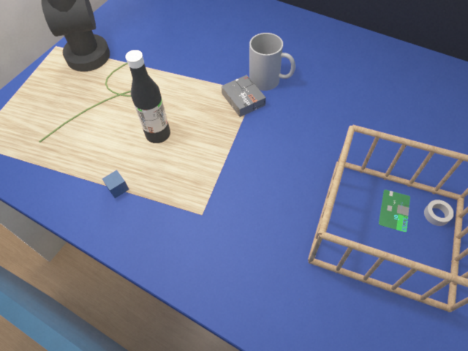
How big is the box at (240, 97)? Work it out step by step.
Real size ≈ 7.8 cm
Endpoints: (231, 105), (255, 86)
Apparent size = √((255 - 231)² + (105 - 86)²) = 31 px
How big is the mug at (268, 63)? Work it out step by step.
Real size ≈ 12.0 cm
Endpoints: (252, 38), (279, 80)
Apparent size = √((279 - 252)² + (80 - 38)²) = 50 px
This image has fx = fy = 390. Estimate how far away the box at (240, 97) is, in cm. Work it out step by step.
Distance from the camera = focal length · real size / apparent size = 390 · 7.8 / 31 = 98.1 cm
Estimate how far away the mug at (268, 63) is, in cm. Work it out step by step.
Distance from the camera = focal length · real size / apparent size = 390 · 12.0 / 50 = 93.6 cm
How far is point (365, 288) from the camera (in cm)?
71.3
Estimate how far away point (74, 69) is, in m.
1.026
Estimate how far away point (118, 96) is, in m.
0.980
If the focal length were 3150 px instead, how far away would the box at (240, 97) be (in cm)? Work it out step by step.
Distance from the camera = focal length · real size / apparent size = 3150 · 7.8 / 31 = 792.6 cm
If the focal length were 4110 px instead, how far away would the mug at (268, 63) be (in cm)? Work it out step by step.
Distance from the camera = focal length · real size / apparent size = 4110 · 12.0 / 50 = 986.4 cm
